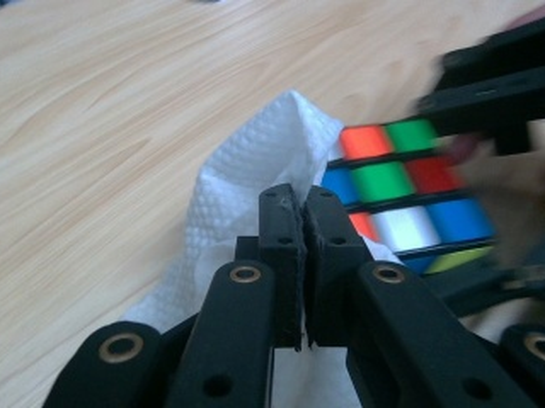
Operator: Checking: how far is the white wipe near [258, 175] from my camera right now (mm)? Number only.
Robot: 127
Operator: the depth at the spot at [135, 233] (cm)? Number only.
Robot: 17.4
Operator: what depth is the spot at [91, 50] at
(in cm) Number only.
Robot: 25.0
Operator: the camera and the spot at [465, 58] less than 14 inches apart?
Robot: Yes
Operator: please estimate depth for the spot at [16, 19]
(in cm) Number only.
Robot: 26.7
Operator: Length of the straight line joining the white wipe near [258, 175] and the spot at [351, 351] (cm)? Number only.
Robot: 6.8
